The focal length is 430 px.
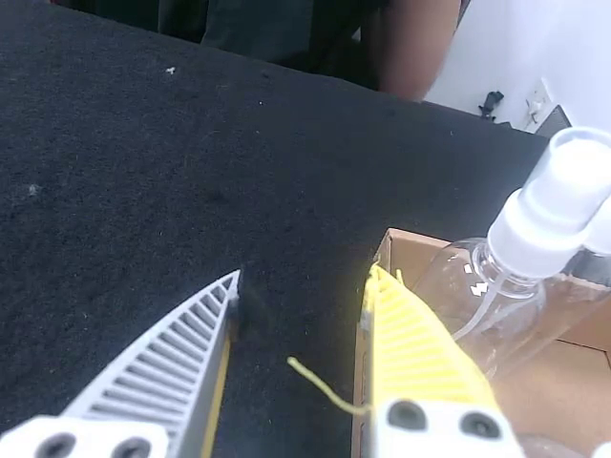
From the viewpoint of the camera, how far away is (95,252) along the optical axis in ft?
0.757

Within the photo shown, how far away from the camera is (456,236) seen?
0.988 feet

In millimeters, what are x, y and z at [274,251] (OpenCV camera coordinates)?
(-12, 18, 258)

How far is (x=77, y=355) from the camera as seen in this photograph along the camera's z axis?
7.69 inches

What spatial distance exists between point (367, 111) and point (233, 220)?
0.585 feet

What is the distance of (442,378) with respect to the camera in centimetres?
8.9

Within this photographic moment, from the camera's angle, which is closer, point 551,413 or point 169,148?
point 551,413

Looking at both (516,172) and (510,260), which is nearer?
(510,260)

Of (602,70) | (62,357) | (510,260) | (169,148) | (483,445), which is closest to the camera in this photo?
(483,445)

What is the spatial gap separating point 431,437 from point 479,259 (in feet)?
0.315

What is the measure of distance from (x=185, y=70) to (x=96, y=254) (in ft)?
0.636

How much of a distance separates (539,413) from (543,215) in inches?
5.87

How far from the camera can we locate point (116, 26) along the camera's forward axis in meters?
0.385

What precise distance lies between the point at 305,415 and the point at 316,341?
0.125 feet

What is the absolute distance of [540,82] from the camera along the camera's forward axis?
1.124 metres

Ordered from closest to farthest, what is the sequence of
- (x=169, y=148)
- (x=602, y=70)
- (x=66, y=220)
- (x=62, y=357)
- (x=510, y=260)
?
(x=510, y=260) < (x=62, y=357) < (x=66, y=220) < (x=169, y=148) < (x=602, y=70)

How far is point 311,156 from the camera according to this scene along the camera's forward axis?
0.322 m

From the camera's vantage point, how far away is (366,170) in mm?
325

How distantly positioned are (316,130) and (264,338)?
18.4cm

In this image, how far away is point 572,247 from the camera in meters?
0.128

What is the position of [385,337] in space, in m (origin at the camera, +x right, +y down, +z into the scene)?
(0.022, 0.028, 0.104)

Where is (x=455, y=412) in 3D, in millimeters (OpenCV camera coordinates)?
(29, 34, 77)

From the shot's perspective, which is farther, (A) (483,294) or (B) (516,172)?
(B) (516,172)
